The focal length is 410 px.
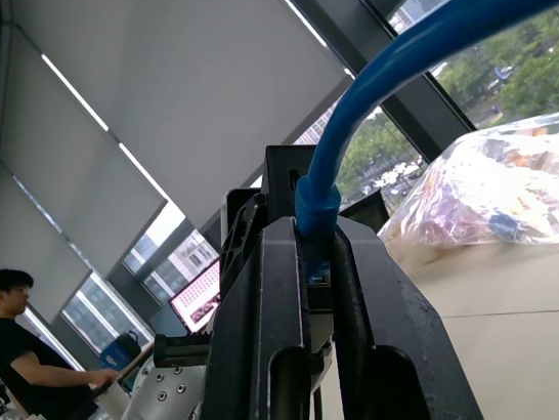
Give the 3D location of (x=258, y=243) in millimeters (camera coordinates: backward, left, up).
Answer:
(-83, 4, -7)

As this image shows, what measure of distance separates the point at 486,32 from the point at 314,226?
48 mm

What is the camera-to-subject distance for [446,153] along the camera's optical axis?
1.997ft

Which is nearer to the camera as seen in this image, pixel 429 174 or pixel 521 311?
pixel 521 311

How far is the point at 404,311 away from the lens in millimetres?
64

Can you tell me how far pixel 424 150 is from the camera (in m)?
1.009

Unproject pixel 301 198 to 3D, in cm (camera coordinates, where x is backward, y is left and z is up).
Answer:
(-8.3, -0.5, 0.2)

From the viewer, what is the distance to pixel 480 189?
19.49 inches

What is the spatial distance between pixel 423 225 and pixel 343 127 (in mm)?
495

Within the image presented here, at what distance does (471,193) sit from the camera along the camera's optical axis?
49.8 cm

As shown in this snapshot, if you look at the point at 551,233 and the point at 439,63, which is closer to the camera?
the point at 439,63

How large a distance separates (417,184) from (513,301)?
0.306 metres

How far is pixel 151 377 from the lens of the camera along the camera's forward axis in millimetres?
246

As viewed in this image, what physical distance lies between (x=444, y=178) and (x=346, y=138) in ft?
1.739

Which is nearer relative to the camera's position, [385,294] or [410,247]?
[385,294]

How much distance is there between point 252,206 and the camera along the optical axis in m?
0.140

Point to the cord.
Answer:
(420, 53)

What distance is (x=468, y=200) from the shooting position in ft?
1.620
